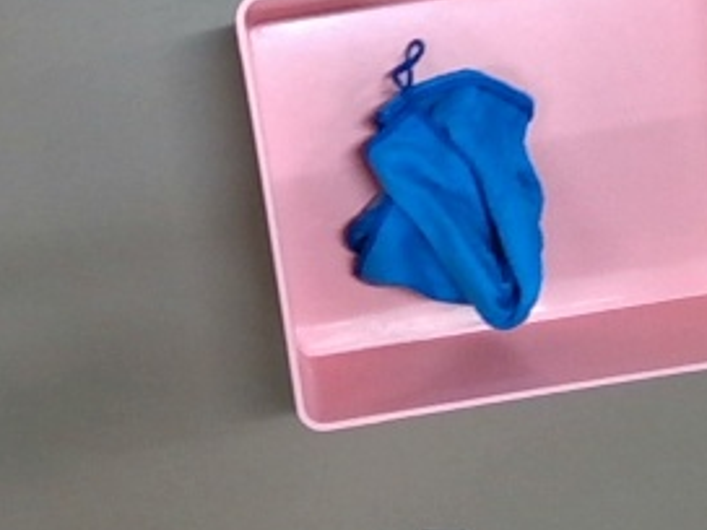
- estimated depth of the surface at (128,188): 617 mm
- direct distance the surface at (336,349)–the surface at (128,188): 168 mm
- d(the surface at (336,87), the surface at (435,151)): 74 mm
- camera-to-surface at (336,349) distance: 655 mm
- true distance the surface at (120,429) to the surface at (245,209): 166 mm
